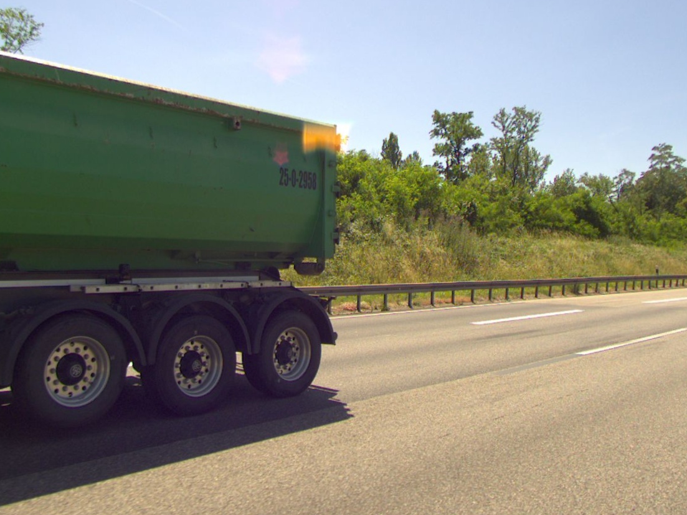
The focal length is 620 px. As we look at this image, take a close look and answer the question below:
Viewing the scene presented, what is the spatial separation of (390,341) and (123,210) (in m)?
6.99

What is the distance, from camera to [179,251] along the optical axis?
671 cm

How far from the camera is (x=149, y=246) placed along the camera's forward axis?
6.41 m

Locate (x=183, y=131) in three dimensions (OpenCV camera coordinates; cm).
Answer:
(-159, -121, 602)

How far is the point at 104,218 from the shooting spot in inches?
217

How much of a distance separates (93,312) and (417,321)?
1070cm

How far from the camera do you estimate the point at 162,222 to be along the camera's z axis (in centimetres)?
596

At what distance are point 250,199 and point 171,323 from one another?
1569mm

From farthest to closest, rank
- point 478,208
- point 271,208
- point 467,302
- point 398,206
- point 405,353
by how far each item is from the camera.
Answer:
1. point 478,208
2. point 398,206
3. point 467,302
4. point 405,353
5. point 271,208

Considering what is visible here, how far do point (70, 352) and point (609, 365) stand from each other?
24.6 feet

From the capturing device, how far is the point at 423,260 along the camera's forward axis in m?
27.3

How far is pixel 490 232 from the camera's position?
3587 cm

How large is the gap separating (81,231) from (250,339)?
2.11 m

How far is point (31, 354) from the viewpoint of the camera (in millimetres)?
5739

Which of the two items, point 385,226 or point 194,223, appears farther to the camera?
point 385,226

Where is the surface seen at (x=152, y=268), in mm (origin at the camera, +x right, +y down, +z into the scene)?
(-2009, 112, 6318)

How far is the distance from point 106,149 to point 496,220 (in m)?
37.7

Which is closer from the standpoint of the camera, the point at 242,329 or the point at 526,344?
the point at 242,329

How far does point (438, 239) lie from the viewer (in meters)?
29.2

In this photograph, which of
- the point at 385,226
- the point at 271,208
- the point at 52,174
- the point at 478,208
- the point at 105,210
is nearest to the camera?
the point at 52,174

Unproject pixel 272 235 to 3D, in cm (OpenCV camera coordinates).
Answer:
(-82, -25, 707)

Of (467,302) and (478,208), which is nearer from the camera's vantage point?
(467,302)

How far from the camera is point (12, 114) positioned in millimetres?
4777
